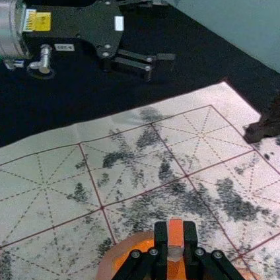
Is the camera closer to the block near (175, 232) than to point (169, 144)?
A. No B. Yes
B
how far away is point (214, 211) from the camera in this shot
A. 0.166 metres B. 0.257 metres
B
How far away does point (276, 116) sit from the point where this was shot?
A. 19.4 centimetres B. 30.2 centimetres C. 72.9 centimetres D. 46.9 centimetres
B
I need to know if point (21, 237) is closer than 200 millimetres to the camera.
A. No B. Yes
A
